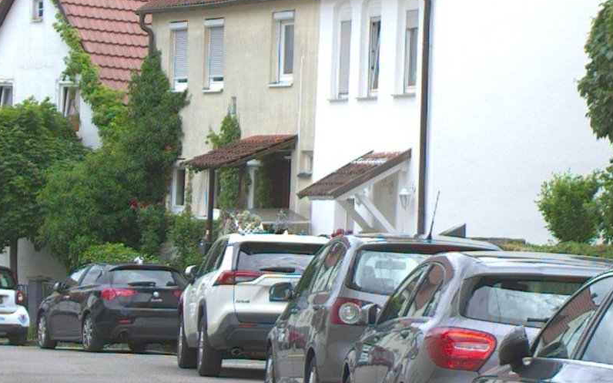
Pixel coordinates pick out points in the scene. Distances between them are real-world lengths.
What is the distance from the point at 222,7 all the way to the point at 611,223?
17892 mm

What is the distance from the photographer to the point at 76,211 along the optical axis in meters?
52.2

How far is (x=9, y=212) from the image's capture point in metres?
54.3

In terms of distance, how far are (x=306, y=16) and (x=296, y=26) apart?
0.47m

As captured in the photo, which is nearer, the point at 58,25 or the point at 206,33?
the point at 206,33

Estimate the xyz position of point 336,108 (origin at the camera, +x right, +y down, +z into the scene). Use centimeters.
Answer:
(53, -144, 4598)

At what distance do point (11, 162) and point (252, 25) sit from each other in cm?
762

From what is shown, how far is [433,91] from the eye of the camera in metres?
41.9

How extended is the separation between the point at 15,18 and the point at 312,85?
72.6ft

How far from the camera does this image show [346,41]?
4583 cm

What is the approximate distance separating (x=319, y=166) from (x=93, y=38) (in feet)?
37.6

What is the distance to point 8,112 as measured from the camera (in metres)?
54.2

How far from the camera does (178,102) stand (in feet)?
170

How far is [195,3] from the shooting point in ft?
169

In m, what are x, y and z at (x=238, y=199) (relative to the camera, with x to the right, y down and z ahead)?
(-1.30, 0.16, 50.20)

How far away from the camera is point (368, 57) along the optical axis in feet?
147

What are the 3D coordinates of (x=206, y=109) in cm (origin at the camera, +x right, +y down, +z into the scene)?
(-194, -159, 5116)

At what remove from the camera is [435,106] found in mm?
41188

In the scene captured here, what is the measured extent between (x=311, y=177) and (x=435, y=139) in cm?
626
